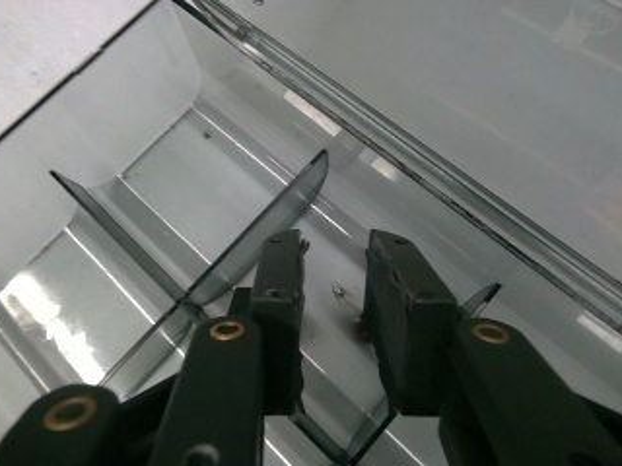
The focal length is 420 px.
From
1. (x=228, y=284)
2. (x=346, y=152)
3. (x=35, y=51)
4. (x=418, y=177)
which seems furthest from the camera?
(x=35, y=51)

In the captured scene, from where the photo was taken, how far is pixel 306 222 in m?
0.139

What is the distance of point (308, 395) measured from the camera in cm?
12.4

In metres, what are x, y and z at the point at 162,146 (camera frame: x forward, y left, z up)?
(0.151, 0.054, 0.031)

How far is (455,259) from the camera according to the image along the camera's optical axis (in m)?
0.129

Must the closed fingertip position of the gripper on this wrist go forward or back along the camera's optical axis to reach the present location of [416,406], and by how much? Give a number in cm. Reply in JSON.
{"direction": "back", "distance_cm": 3.6}

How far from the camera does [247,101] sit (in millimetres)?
148

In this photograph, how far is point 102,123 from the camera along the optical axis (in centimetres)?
12.7

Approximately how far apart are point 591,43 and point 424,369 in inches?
5.67

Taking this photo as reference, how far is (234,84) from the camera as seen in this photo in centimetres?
14.6

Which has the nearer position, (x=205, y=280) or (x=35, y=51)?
(x=205, y=280)

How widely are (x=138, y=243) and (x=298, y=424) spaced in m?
0.078

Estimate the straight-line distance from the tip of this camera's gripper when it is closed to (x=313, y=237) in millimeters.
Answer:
26

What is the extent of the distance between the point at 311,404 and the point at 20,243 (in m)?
0.107

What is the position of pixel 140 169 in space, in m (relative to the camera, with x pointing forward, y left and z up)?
(0.148, 0.061, 0.023)

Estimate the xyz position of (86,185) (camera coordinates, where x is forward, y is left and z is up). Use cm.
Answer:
(13.9, 7.6, 1.6)

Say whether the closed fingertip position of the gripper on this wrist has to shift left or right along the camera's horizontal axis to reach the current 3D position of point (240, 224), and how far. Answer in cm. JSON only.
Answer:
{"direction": "left", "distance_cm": 2.7}

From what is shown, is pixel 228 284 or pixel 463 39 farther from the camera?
pixel 463 39

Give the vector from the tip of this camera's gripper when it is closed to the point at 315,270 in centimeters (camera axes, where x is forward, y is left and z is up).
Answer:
(2.2, 0.2, -0.3)

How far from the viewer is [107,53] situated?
0.114 meters

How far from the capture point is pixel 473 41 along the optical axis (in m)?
0.156

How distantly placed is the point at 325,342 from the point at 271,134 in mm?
73

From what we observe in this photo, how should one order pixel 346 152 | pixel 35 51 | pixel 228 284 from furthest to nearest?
pixel 35 51, pixel 346 152, pixel 228 284

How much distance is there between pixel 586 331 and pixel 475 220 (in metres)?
0.051

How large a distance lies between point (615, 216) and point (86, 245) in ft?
0.566

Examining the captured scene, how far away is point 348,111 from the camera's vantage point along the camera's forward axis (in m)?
0.104
